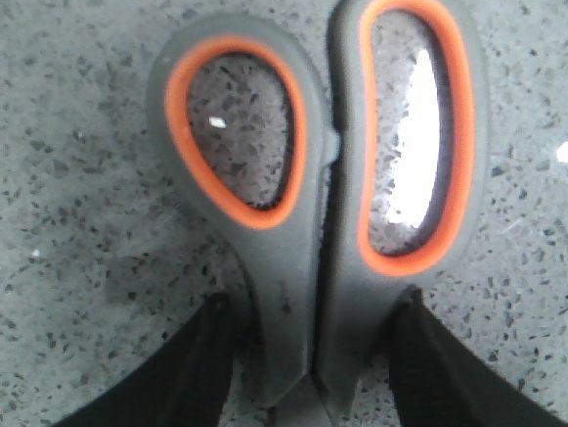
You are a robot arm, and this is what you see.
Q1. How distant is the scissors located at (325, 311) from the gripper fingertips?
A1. 0.006 meters

